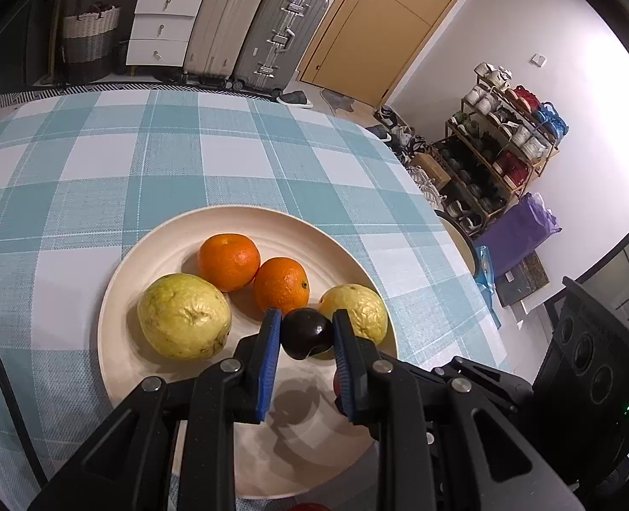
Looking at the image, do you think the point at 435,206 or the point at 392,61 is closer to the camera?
the point at 435,206

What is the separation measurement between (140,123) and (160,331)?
29.7cm

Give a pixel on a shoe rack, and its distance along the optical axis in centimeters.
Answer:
(497,152), 144.0 centimeters

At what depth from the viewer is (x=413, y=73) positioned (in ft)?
7.192

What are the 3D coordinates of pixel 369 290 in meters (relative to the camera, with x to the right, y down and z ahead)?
(0.042, 0.028, 0.200)

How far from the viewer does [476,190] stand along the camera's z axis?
1.598 metres

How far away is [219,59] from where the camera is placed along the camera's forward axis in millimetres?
1255

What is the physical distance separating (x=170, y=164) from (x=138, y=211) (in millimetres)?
76

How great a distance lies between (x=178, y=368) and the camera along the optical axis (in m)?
0.153

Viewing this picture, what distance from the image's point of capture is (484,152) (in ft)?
4.903

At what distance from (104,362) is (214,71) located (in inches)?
72.46

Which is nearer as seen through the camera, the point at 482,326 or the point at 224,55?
the point at 482,326

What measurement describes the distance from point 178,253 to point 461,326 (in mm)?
359

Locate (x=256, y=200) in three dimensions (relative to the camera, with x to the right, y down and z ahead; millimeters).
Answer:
(-63, -59, 277)

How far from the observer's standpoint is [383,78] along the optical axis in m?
2.257

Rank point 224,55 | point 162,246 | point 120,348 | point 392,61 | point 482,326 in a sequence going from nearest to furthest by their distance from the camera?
point 120,348 → point 162,246 → point 482,326 → point 224,55 → point 392,61

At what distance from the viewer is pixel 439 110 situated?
205.3 centimetres

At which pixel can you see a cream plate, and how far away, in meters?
[165,245], 0.179 meters

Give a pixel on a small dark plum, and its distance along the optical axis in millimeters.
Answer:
[307, 337], 118 millimeters

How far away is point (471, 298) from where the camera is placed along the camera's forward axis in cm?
37.3
